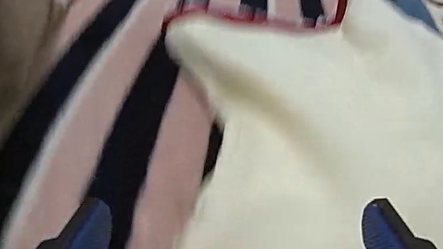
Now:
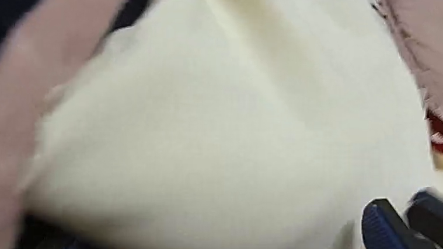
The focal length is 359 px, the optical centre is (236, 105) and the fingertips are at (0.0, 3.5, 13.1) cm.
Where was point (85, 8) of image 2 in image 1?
[180, 173]
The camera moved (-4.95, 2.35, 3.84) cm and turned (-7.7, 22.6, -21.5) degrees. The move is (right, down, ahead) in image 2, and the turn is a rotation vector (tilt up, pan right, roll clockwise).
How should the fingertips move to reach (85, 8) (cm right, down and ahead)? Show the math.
Same point in image 1: (180, 173)
Lens distortion: too large to triangulate
Depth by eye ~ 13.1 cm
Right of the camera ~ -6.1 cm
Down from the camera ~ -3.9 cm
From the fingertips = (right, down, depth) - fingertips = (-6.1, -3.9, 13.1) - (0.0, 3.5, 13.1) = (-6.1, -7.4, 0.0) cm
Between the fingers? no
